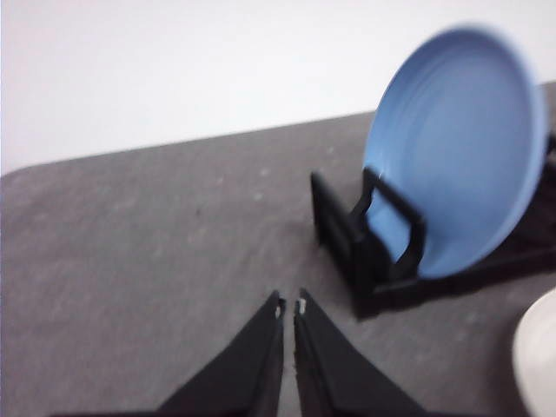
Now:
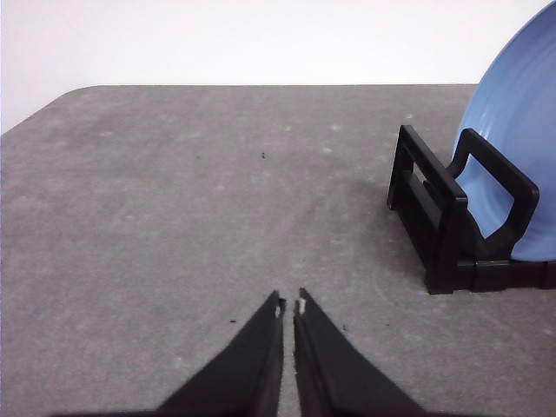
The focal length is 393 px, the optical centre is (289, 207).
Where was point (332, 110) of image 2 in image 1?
[260, 155]
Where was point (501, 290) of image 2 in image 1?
[418, 305]
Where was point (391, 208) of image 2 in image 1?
[319, 244]
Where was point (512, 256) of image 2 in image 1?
[419, 275]
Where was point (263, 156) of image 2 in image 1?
[198, 213]
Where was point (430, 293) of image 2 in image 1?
[358, 321]
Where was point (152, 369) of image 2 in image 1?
out of view
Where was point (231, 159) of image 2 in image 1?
[167, 221]
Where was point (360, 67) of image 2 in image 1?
[281, 110]
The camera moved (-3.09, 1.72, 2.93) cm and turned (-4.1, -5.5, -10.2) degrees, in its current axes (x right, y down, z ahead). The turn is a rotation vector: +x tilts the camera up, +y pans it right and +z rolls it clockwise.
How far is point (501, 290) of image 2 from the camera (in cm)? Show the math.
In image 1: (418, 305)
Lens distortion: small
With the camera's turn undone = (418, 305) rotated by (4.1, 5.5, 10.2) degrees = (441, 303)
Disparity in x = 441 - 501 = -60 px
Pixels from centre = 441 - 289 = 152 px
Depth = (focal length * move right - pixels from centre * move ahead) / disparity = (393 * (-3.09) - 152 * 2.93) / (-60) = (-1214.37 - 445.36) / (-60) = -1659.73 / (-60) = 27.7 cm
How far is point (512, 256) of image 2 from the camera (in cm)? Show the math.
In image 1: (419, 275)
Lens distortion: small
With the camera's turn undone = (419, 275) rotated by (4.1, 5.5, 10.2) degrees = (448, 274)
Disparity in x = 448 - 512 = -64 px
Pixels from centre = 448 - 289 = 159 px
Depth = (focal length * move right - pixels from centre * move ahead) / disparity = (393 * (-3.09) - 159 * 2.93) / (-64) = (-1214.37 - 465.87) / (-64) = -1680.24 / (-64) = 26.3 cm
